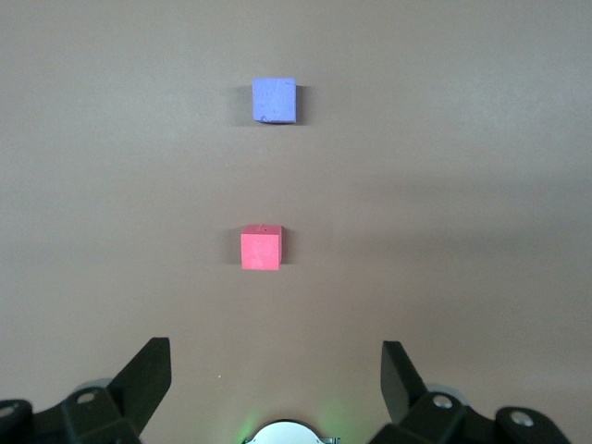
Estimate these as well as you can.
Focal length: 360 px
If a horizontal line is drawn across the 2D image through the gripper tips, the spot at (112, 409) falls below it.
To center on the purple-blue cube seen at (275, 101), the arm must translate left.
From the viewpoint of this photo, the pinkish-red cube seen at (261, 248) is 0.569 m away.
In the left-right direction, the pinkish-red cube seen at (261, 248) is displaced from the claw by 0.050 m to the left.
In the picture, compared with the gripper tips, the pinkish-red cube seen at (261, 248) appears higher.
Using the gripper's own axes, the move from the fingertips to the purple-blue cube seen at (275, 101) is 0.025 m to the left, 0.211 m up and 0.375 m forward.
